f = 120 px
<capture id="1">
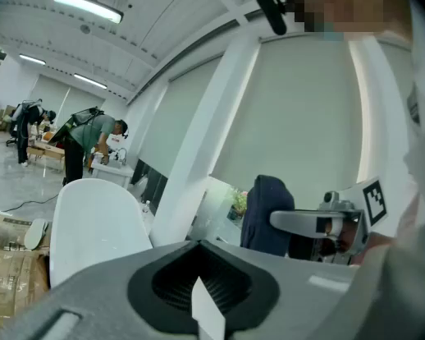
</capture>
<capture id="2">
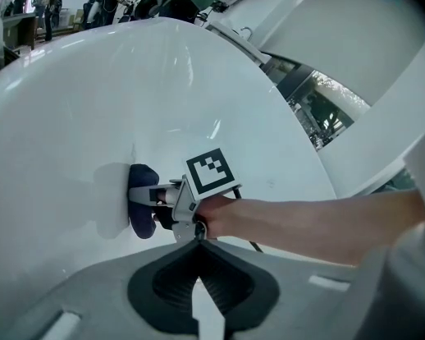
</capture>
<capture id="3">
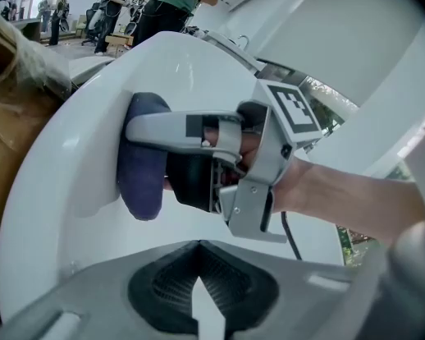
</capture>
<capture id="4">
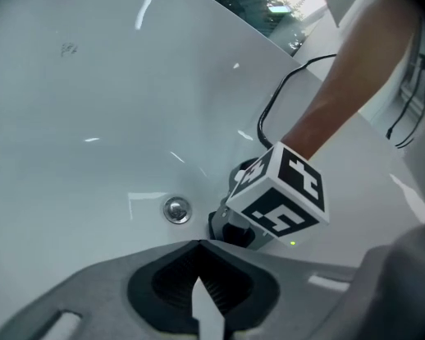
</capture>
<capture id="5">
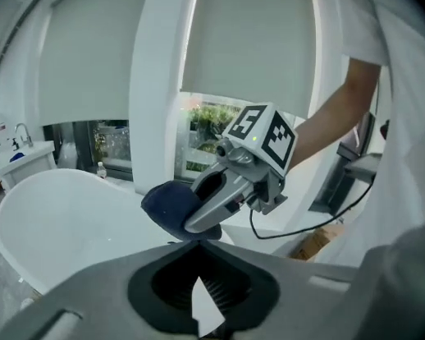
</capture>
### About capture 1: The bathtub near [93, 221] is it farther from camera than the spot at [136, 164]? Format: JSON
{"result": false}

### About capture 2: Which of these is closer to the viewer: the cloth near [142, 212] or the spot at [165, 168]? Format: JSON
{"result": "cloth near [142, 212]"}

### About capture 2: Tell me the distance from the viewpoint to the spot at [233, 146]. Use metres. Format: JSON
{"result_m": 0.699}

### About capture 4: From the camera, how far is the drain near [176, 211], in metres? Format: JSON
{"result_m": 0.269}

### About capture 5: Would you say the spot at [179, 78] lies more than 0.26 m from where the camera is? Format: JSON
{"result": true}

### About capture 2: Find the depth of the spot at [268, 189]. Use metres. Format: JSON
{"result_m": 0.525}

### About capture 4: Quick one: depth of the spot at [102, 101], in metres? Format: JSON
{"result_m": 0.217}

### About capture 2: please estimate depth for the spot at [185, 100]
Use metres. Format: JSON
{"result_m": 0.635}

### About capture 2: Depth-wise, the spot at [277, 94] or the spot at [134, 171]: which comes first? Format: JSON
{"result": "spot at [134, 171]"}

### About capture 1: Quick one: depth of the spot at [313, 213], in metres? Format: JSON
{"result_m": 0.130}

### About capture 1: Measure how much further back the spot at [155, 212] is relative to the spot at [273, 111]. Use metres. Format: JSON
{"result_m": 0.678}

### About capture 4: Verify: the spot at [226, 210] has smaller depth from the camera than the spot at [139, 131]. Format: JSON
{"result": true}

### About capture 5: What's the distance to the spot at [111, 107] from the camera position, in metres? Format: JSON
{"result_m": 0.673}

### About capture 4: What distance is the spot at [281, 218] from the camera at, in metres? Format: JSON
{"result_m": 0.097}

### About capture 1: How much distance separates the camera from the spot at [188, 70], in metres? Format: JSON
{"result_m": 1.723}

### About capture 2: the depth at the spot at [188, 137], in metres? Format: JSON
{"result_m": 0.710}

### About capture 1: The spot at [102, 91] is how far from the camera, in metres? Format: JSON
{"result_m": 3.547}

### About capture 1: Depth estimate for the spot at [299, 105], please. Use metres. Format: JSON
{"result_m": 0.635}

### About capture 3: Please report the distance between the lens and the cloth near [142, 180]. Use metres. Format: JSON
{"result_m": 0.114}

